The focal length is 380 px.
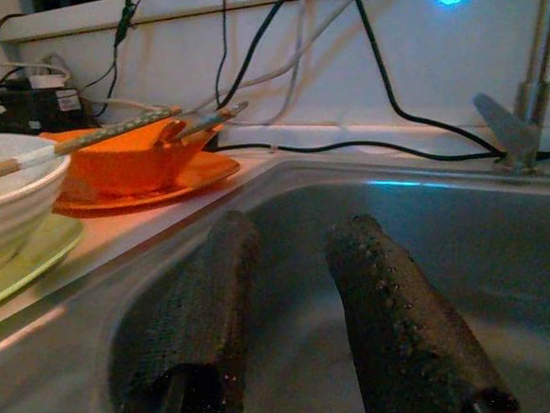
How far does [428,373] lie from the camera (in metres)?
0.06

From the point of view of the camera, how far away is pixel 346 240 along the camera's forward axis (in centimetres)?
9.1

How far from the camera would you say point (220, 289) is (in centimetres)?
6.9

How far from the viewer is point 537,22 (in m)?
0.35

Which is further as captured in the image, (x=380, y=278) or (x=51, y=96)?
(x=51, y=96)

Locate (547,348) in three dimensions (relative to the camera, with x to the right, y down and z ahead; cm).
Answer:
(27.3, 14.2, 37.1)

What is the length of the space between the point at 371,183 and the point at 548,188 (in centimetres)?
16.4

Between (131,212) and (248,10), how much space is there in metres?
0.32

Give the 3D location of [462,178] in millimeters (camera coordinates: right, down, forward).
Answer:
(195, -29, 383)

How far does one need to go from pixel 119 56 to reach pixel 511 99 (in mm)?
588

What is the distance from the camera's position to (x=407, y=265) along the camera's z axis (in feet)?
0.24

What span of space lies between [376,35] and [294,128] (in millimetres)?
159

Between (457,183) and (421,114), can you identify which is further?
(421,114)

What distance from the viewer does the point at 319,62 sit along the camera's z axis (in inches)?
18.91

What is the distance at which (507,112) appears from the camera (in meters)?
0.34

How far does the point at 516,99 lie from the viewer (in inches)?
14.92

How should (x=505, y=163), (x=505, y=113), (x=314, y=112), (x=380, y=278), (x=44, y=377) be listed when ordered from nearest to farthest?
(x=380, y=278) < (x=44, y=377) < (x=505, y=113) < (x=505, y=163) < (x=314, y=112)

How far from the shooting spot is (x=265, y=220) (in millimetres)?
371

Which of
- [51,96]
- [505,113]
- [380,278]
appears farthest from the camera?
[51,96]

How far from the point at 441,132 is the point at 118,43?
458 millimetres

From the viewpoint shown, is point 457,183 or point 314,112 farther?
point 314,112

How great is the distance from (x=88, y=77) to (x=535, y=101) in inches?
27.26

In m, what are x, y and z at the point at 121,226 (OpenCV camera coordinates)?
(-0.134, 0.018, 0.322)
